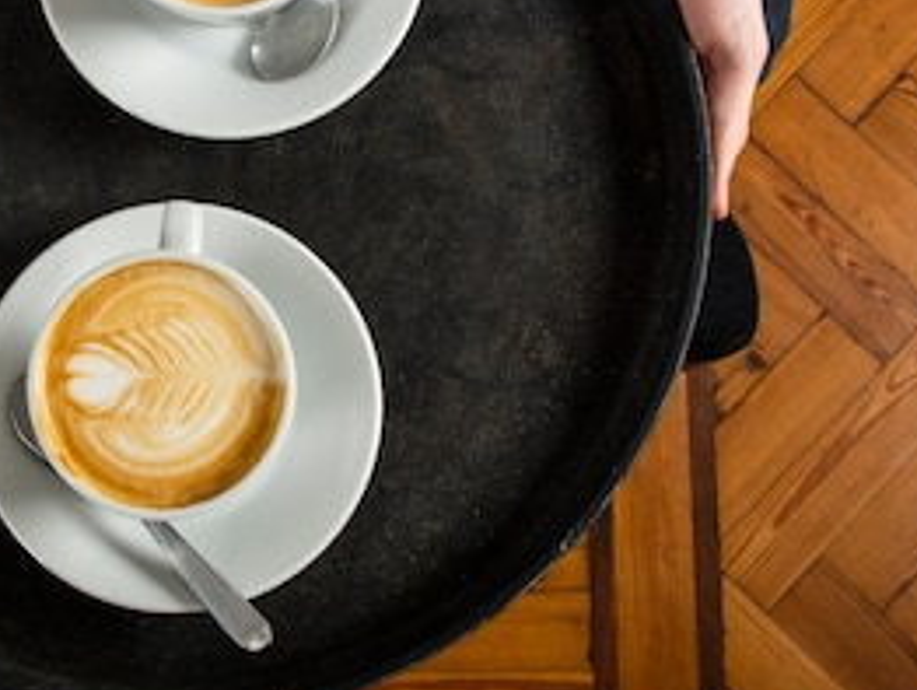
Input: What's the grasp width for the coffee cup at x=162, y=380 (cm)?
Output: about 9.4 cm
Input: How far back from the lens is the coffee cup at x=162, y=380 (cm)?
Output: about 79.4 cm
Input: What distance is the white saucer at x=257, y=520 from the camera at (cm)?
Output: about 81.6 cm
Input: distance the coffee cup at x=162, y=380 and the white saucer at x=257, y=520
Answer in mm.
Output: about 66 mm
